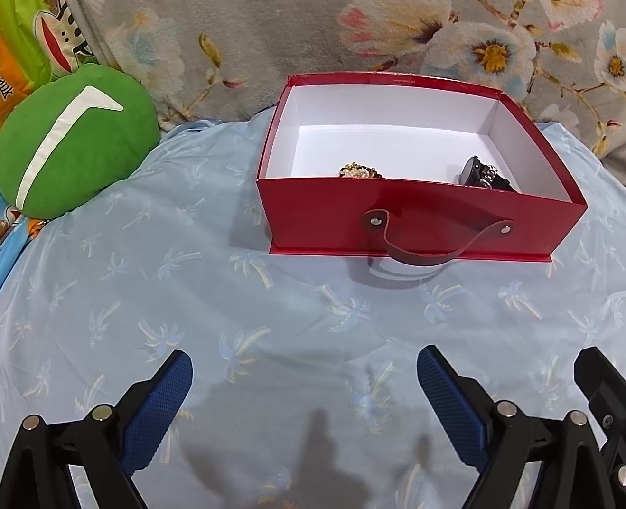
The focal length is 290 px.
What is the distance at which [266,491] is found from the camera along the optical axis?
14.2cm

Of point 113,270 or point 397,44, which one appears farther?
point 397,44

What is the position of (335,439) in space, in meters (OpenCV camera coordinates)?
(0.016, 0.124, 0.168)

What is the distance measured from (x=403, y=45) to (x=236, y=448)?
54.8cm

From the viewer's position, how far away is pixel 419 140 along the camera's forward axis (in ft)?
1.276

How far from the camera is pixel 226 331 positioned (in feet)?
0.755

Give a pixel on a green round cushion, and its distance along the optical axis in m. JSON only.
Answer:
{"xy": [70, 143], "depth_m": 0.353}

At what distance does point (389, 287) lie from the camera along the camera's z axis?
0.253m

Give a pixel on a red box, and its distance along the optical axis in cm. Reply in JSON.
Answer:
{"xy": [421, 224], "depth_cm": 24.3}

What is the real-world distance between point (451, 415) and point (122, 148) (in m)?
0.592

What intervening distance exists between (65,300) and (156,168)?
0.261 meters

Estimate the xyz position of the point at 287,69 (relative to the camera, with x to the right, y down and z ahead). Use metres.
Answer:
(-0.040, -0.319, 0.429)

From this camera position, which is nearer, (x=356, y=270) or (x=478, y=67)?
(x=356, y=270)

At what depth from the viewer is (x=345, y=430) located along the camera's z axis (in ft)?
0.563

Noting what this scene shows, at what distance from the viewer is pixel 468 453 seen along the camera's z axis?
62 mm

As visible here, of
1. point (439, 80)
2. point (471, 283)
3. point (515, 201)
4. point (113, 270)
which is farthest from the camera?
point (439, 80)

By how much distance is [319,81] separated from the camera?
1.196 ft

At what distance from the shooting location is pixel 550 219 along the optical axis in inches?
8.42
